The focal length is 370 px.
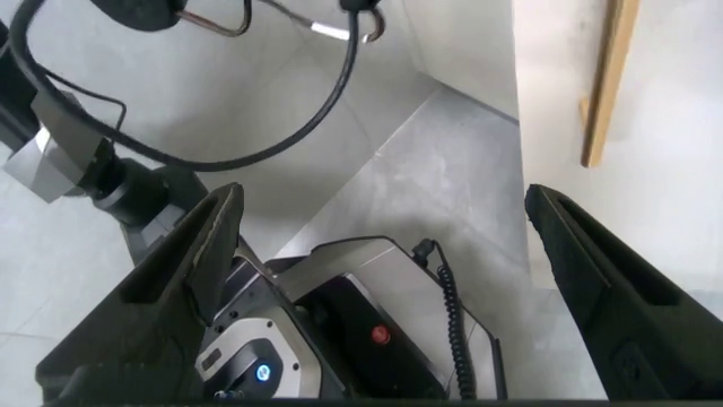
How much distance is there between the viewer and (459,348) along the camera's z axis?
73.0 centimetres

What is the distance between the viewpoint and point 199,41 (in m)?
0.626

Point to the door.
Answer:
(667, 136)

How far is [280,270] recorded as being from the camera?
83.1 centimetres

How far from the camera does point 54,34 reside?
20.71 inches

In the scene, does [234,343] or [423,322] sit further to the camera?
[423,322]

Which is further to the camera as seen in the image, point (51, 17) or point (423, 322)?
point (423, 322)

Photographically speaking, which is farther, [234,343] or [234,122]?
[234,122]

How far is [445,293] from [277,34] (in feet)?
2.028

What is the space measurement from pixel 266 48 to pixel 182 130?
0.226 metres

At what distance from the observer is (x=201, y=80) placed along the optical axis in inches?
26.18

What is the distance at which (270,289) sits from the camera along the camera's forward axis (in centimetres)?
58.0

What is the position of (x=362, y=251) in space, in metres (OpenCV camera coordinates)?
(0.000, 0.107, 0.831)

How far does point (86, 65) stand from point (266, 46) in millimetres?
292

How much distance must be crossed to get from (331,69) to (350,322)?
1.809 ft

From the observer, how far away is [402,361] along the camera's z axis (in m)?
0.730

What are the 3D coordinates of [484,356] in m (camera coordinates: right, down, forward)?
(0.245, 0.307, 0.737)

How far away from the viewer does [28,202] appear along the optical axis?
627mm
